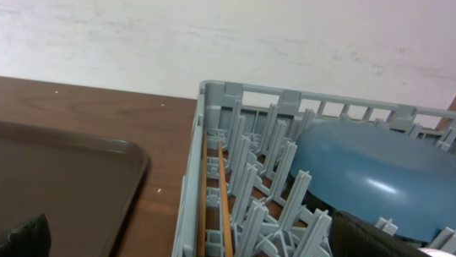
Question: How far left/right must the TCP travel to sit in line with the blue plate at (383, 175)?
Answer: 17.8 cm to the right

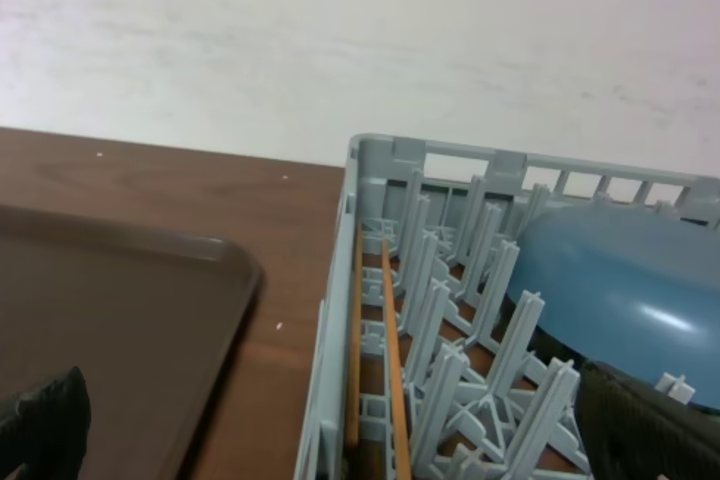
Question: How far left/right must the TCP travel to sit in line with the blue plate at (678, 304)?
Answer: 18.0 cm to the right

